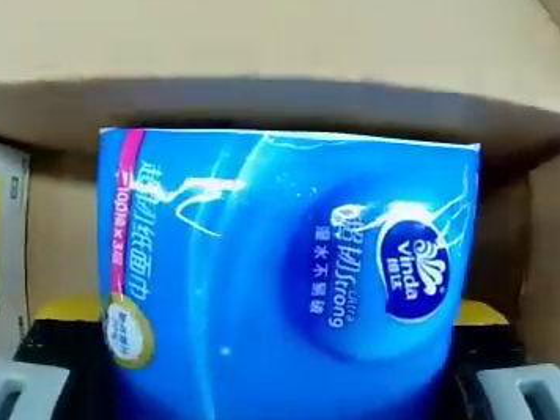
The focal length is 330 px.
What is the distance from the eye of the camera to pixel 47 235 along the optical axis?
0.164m

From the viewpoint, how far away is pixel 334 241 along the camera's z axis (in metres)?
0.062

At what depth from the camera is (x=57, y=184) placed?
0.164m

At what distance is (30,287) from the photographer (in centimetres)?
16.4

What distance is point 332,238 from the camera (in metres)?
0.062

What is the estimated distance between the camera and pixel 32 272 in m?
0.165
